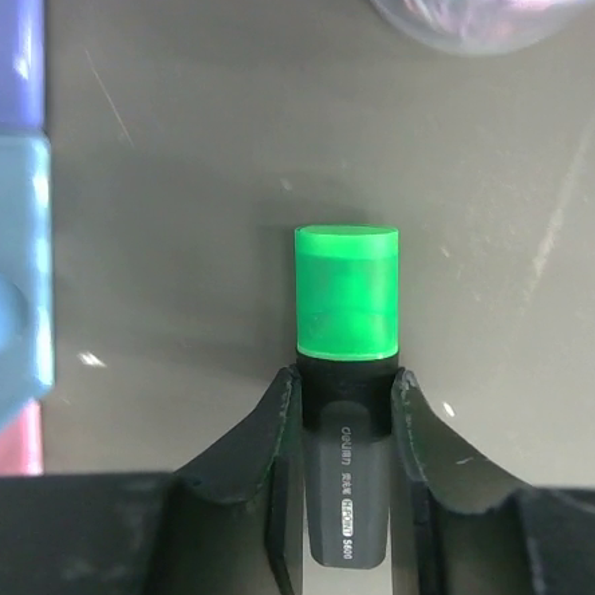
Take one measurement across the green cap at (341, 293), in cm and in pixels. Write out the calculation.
True span: about 2.5 cm
Edges: (296, 293), (398, 293)
Span in pixels = 398 - 296 = 102 px
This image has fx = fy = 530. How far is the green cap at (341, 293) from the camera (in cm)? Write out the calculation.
Distance from the camera = focal length * true span / span in pixels = 530 * 2.5 / 102 = 13.0 cm
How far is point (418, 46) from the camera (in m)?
0.12
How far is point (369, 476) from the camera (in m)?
0.14
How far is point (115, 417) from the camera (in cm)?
16.0
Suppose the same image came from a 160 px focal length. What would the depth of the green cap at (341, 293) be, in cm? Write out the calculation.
Distance from the camera = focal length * true span / span in pixels = 160 * 2.5 / 102 = 3.9 cm
